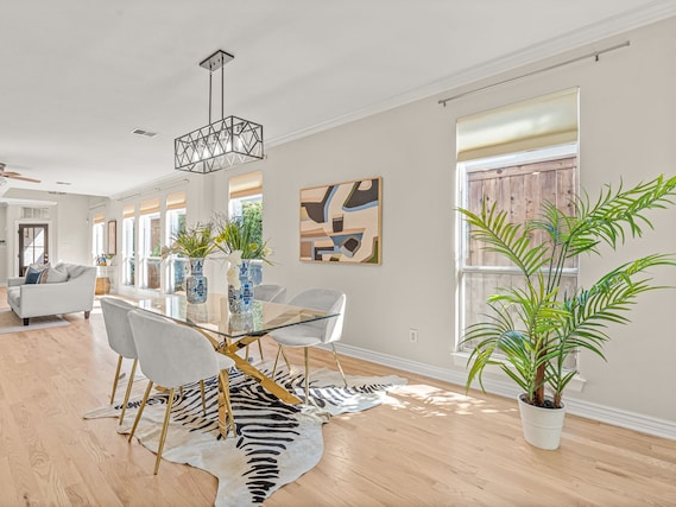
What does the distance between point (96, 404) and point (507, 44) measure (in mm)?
3811

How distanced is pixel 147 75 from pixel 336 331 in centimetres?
245

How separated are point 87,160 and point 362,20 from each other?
529cm

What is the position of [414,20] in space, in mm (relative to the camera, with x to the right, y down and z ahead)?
(455, -1401, 2360)

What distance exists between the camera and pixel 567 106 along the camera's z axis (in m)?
2.69

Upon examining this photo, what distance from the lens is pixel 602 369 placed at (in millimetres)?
2575

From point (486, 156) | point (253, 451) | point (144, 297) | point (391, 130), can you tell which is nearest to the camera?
point (253, 451)

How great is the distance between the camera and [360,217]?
3.90 meters

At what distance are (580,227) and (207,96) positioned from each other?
3.05 meters

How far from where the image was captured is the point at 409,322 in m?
3.57

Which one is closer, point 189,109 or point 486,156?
point 486,156

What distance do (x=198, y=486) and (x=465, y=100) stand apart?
3196 millimetres

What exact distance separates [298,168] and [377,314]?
196 centimetres

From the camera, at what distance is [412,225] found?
353cm

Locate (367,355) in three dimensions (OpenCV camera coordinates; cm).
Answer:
(29, 101, 387)

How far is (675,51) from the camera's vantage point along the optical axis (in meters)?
2.33

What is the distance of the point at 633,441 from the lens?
2317 millimetres

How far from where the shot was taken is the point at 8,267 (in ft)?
33.4

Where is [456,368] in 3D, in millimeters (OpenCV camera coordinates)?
(978, 953, 3254)

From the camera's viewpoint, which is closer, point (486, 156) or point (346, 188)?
point (486, 156)

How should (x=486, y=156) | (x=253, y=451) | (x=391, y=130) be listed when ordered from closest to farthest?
1. (x=253, y=451)
2. (x=486, y=156)
3. (x=391, y=130)

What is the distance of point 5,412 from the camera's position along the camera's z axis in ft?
8.40

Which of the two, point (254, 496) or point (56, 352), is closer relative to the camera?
point (254, 496)
